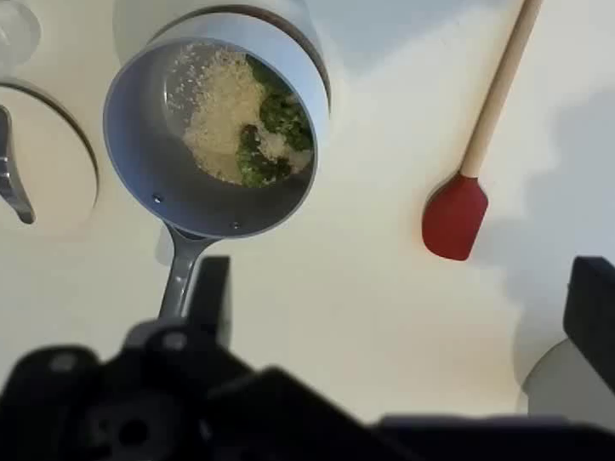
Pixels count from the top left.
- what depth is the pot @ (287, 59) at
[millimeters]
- 524 millimeters
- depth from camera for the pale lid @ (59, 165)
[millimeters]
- 714 millimeters
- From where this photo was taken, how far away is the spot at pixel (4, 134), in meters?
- 0.693 meters
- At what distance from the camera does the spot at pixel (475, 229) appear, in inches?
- 26.9 inches
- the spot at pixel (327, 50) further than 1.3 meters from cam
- no
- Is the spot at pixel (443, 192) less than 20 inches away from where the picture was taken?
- no
